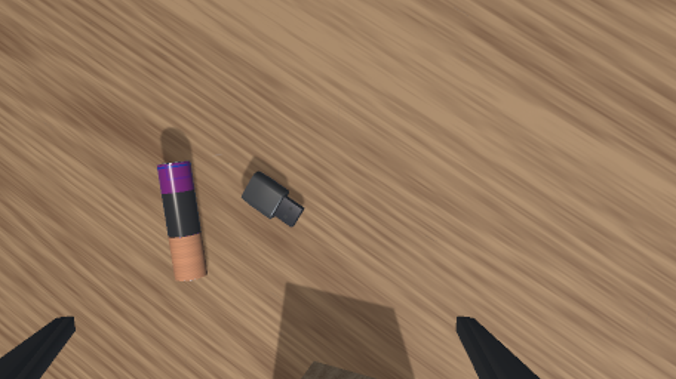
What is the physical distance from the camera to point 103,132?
322 mm

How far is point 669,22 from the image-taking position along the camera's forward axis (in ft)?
0.798

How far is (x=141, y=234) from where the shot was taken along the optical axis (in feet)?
1.065

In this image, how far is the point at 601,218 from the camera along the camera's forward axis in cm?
25.9

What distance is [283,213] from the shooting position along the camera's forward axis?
292mm

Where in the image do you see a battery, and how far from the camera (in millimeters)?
(183, 221), 297 millimeters

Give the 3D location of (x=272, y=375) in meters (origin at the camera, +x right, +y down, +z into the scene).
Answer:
(-0.038, 0.107, 0.314)

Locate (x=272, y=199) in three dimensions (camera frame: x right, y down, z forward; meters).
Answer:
(-0.035, 0.005, 0.290)

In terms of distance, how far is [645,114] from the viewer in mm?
250

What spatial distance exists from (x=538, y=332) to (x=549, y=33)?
0.141 m

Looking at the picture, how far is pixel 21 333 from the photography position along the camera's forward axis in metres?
0.359

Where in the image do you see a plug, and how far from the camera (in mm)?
[272,199], 290 mm

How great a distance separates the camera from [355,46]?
27.8cm
